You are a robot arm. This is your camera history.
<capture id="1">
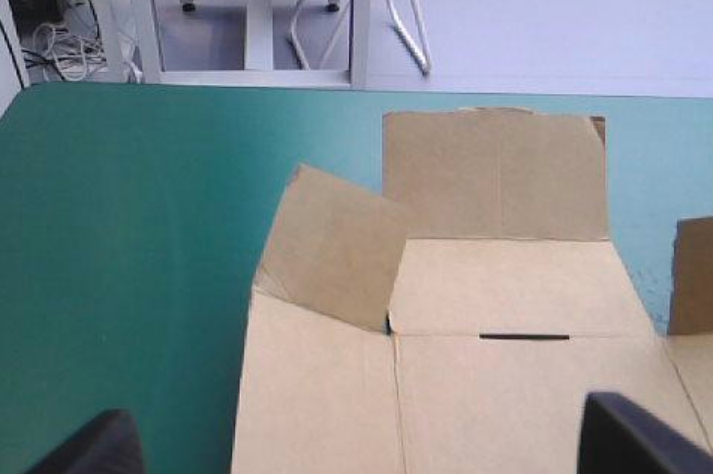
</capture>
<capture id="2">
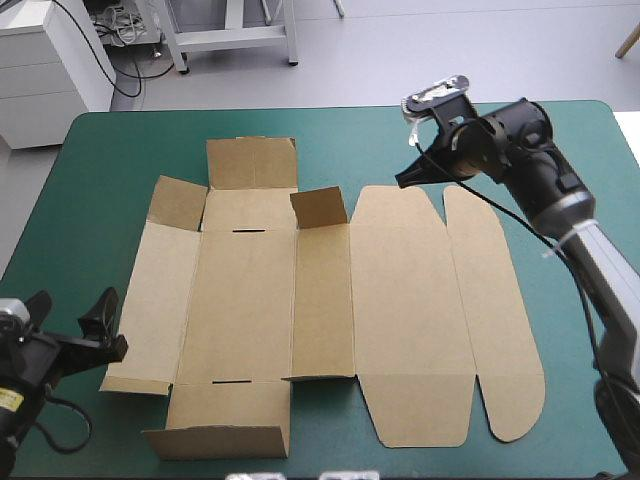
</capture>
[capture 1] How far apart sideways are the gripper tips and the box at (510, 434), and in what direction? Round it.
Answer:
9cm to the right.
